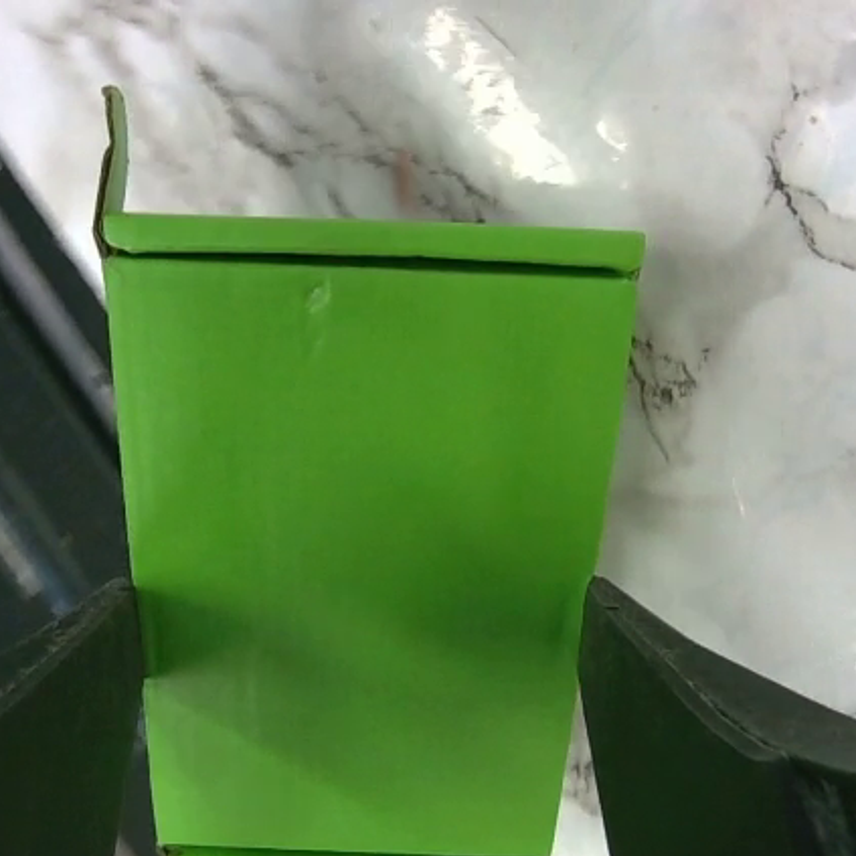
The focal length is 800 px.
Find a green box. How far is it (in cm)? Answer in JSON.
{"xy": [367, 409], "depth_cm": 12.6}
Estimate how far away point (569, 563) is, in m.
0.136
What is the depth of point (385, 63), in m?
0.154
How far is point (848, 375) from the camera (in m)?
0.136
